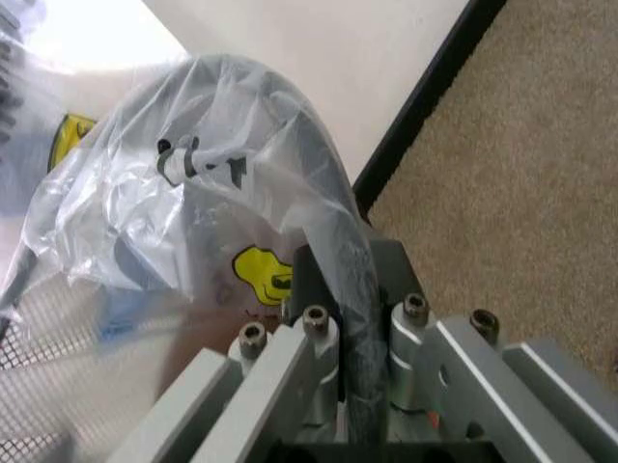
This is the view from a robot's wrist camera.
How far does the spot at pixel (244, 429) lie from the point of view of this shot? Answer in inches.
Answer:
2.3in
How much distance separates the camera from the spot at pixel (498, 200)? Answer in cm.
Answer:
38.0cm
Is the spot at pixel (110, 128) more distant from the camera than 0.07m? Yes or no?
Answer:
yes
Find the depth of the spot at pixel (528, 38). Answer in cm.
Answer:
40.4cm
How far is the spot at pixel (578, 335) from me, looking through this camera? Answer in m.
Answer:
0.299m
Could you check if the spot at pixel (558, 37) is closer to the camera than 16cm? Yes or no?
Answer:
no
